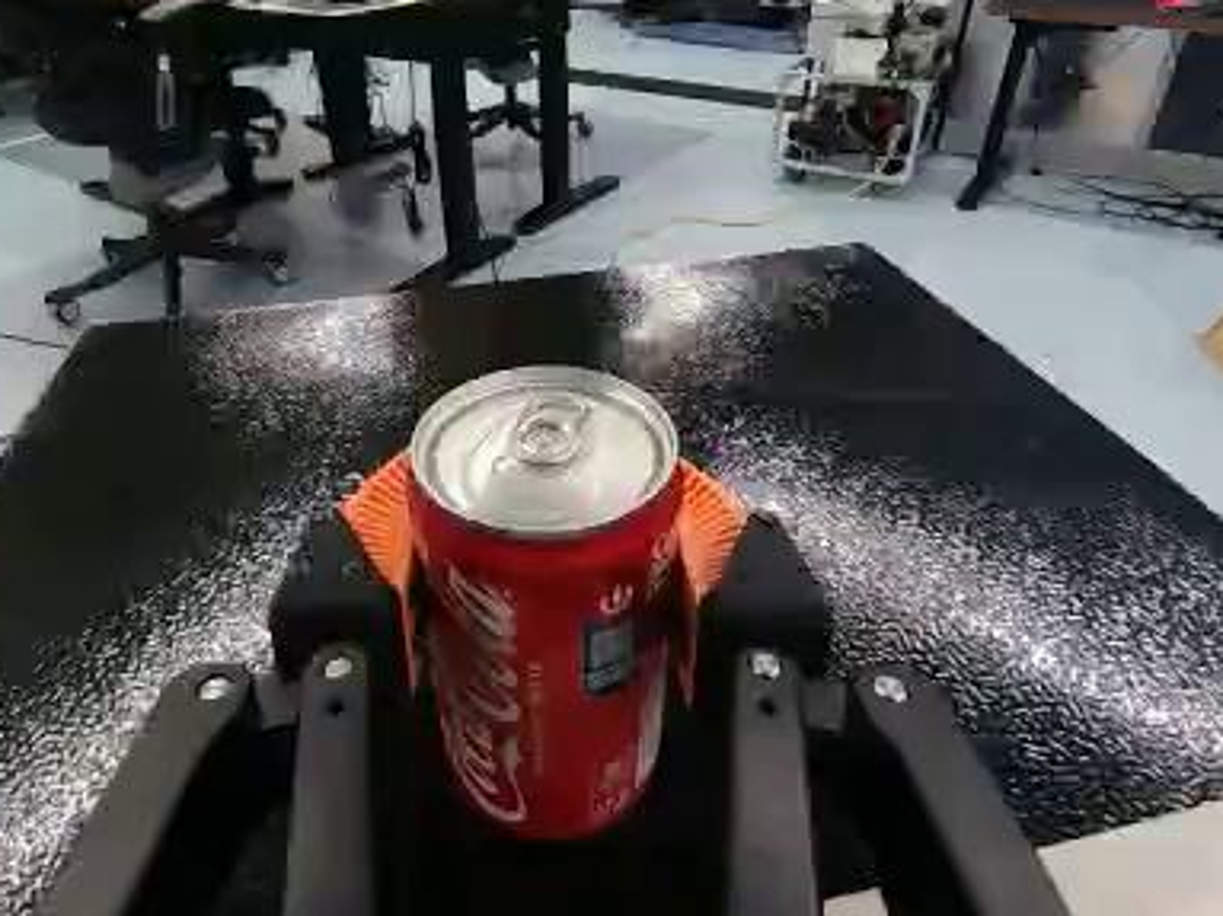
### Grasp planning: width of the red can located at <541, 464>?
4.7 cm

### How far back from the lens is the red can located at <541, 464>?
15.4 cm

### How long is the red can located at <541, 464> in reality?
11.4 cm

